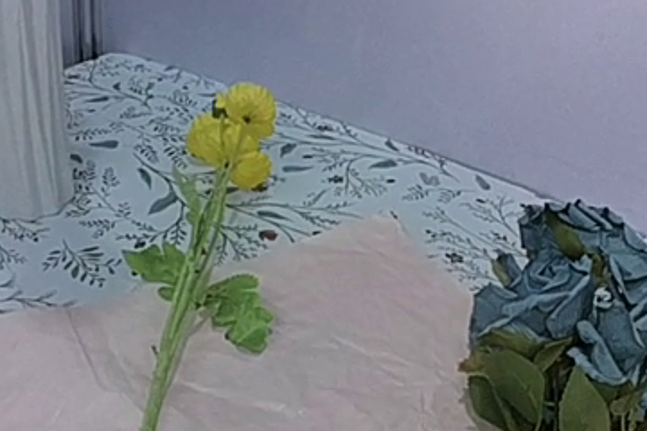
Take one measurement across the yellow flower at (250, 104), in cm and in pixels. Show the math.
Real size ≈ 4.7 cm
Opposite edges: (230, 88), (274, 125)
Size in the image = √((274 - 230)² + (125 - 88)²) = 57 px
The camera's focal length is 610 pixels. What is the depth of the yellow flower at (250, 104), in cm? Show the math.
Depth = focal length · real size / size in the image = 610 · 4.7 / 57 = 50.3 cm
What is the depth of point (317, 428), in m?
0.329
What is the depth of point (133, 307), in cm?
39.4
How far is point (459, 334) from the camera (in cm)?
40.8
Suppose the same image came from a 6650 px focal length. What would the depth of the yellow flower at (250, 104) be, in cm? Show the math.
Depth = focal length · real size / size in the image = 6650 · 4.7 / 57 = 548.3 cm
